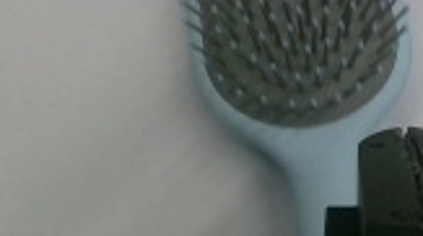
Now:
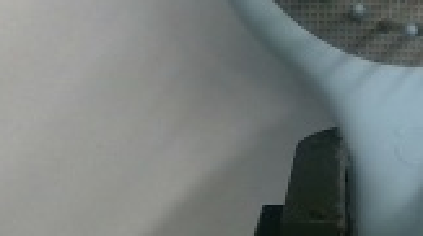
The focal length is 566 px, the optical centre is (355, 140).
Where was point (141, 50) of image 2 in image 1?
[163, 100]
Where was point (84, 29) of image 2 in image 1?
[127, 87]
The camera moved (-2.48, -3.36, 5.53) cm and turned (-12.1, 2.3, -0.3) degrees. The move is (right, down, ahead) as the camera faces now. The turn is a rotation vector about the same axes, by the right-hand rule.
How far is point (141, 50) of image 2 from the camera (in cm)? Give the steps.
In image 1: (163, 100)
Lens distortion: small
Corrected for the turn = (163, 100) rotated by (12.1, -2.3, 0.3) degrees = (130, -27)
Disparity in y = -27 - 50 = -77 px
Pixels from centre = -27 - 140 = -167 px
Depth = (focal length * move down - pixels from centre * move ahead) / disparity = (566 * (-3.36) - (-167) * 5.53) / (-77) = (-1901.76 - (-923.51)) / (-77) = -978.25 / (-77) = 12.7 cm
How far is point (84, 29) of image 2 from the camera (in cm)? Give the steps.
In image 1: (127, 87)
Lens distortion: small
Corrected for the turn = (127, 87) rotated by (12.1, -2.3, 0.3) degrees = (90, -41)
Disparity in y = -41 - 29 = -70 px
Pixels from centre = -41 - 140 = -181 px
Depth = (focal length * move down - pixels from centre * move ahead) / disparity = (566 * (-3.36) - (-181) * 5.53) / (-70) = (-1901.76 - (-1000.93)) / (-70) = -900.83 / (-70) = 12.9 cm
